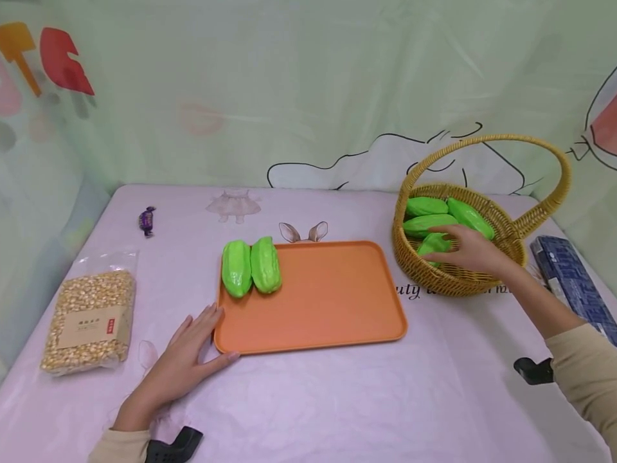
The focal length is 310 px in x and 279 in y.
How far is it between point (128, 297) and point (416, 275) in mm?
472

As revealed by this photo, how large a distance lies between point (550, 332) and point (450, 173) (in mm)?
453

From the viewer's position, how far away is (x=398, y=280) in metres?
0.56

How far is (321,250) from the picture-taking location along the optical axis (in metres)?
0.59

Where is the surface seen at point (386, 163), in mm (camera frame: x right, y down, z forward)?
(172, -166, 672)

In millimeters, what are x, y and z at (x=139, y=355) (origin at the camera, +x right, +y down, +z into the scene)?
(-242, 197, 450)

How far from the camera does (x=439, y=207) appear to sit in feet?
2.05

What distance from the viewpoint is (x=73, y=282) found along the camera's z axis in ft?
1.57

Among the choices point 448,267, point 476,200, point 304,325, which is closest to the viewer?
point 304,325

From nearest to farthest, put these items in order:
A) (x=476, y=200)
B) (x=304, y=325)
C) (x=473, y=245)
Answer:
1. (x=473, y=245)
2. (x=304, y=325)
3. (x=476, y=200)

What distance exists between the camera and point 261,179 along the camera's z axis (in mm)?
700

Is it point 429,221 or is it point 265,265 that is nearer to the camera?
point 265,265

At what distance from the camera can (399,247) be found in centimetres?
55.6

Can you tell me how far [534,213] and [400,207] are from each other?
24.0cm

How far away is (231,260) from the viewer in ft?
1.69

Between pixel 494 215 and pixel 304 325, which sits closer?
pixel 304 325

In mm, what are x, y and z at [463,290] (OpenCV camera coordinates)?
(259, 109, 504)

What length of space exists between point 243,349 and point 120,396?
163 mm

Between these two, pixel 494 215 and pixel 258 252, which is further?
pixel 494 215

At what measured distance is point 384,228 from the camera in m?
0.66

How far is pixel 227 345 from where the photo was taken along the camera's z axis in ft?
1.50

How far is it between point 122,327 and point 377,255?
16.99 inches

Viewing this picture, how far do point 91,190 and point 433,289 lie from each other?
2.188ft
